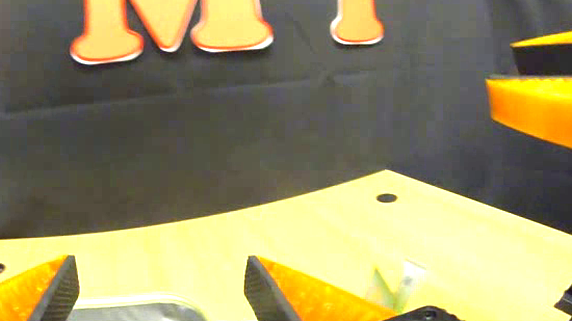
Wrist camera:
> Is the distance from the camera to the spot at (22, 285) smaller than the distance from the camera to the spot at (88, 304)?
Yes.
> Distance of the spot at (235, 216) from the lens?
74.5cm.
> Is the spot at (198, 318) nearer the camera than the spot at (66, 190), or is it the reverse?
The spot at (198, 318).
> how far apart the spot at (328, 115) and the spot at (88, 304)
64.0cm.
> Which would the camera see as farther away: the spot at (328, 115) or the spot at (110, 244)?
The spot at (328, 115).
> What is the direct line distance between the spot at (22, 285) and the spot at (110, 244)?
57.8cm.
